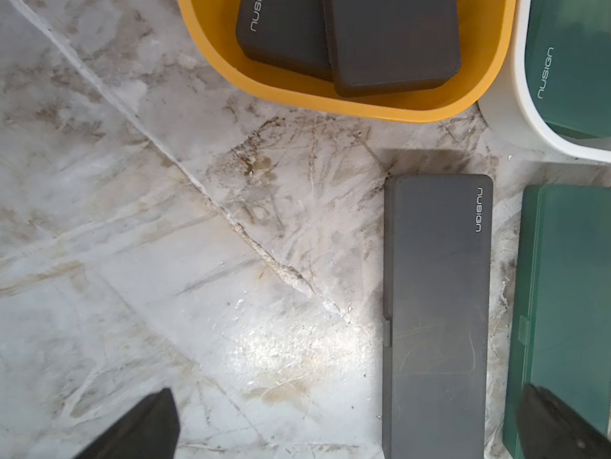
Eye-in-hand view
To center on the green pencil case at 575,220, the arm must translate right.
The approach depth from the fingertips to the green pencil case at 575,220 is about 150 mm.
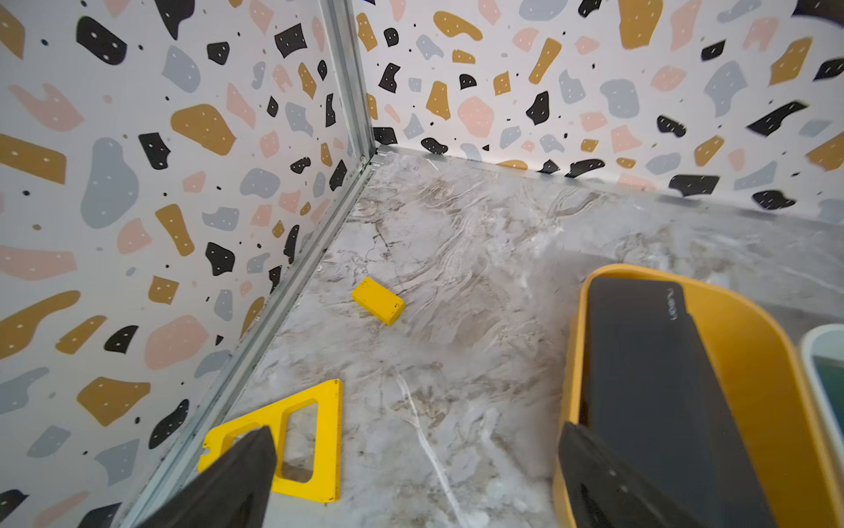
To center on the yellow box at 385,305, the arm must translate left.
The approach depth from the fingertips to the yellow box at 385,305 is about 232 mm.
